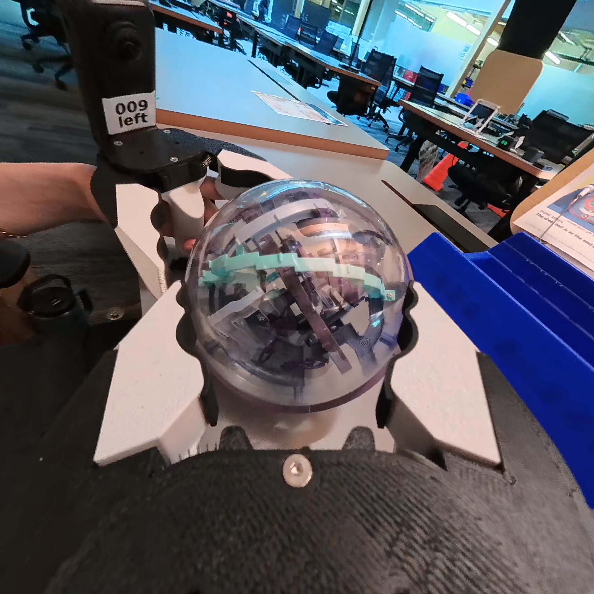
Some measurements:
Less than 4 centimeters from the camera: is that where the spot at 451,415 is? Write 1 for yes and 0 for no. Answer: 0
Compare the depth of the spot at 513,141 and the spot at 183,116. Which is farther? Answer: spot at 513,141
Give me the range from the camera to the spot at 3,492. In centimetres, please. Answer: 17.6
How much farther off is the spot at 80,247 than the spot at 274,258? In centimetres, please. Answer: 102.9
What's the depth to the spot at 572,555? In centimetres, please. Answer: 4.3
